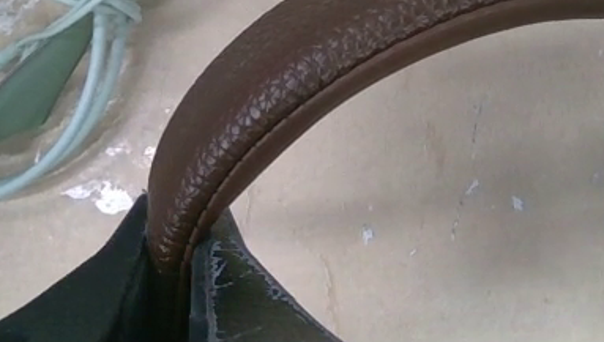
How far is point [68, 111] from where the picture was taken? A rough figure will do.
327 millimeters
What's the z-distance of point [398, 262] from the camera? A rough figure will do.
334 millimeters
how far is point [402, 43] from point [68, 111] in real life
A rough figure will do.
262 millimeters
Give the depth of point [232, 268] relative to the camera. A rough figure will do.
101 millimeters
What's the distance from my viewpoint to point [21, 101]? A rough figure will do.
288 millimeters
